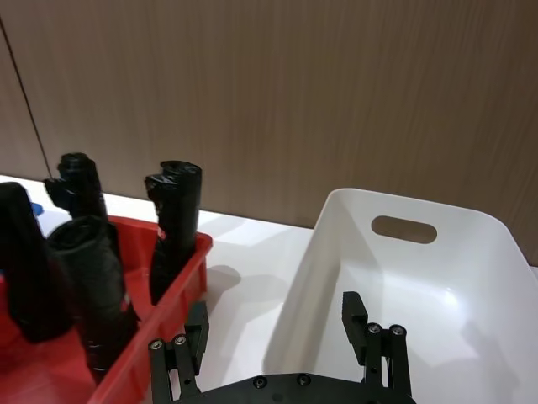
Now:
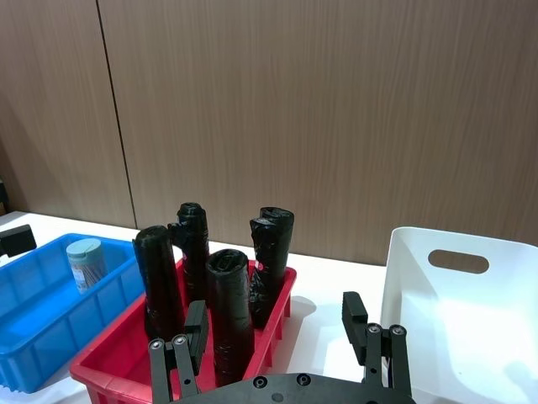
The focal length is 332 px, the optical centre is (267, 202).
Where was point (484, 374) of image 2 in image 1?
[416, 360]
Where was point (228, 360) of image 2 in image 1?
[96, 356]
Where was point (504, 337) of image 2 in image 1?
[445, 315]
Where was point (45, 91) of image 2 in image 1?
out of view
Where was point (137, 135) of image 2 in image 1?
[37, 67]
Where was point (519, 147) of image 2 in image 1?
[486, 96]
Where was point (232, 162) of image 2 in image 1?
[153, 104]
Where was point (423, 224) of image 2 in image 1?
[372, 184]
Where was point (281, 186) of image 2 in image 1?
[212, 135]
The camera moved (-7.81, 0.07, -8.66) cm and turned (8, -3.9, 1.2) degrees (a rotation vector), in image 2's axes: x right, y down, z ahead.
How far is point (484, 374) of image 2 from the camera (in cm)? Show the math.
In image 1: (416, 360)
Lens distortion: small
With the camera's turn undone = (416, 360) rotated by (-8, 3.9, -1.2) degrees = (462, 425)
Disparity in y = 425 - 374 = 51 px
Pixels from centre = 425 - 202 = 223 px
Depth = (focal length * move down - pixels from centre * move ahead) / disparity = (332 * 0.07 - 223 * (-8.66)) / 51 = (23.24 - (-1931.18)) / 51 = 1954.42 / 51 = 38.3 cm
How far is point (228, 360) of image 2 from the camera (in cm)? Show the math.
In image 1: (96, 356)
Lens distortion: small
With the camera's turn undone = (96, 356) rotated by (-8, 3.9, -1.2) degrees = (115, 414)
Disparity in x = 115 - 228 = -113 px
Pixels from centre = 115 - 267 = -152 px
Depth = (focal length * move right - pixels from centre * move ahead) / disparity = (332 * (-7.81) - (-152) * (-8.66)) / (-113) = (-2592.92 - 1316.32) / (-113) = -3909.24 / (-113) = 34.6 cm
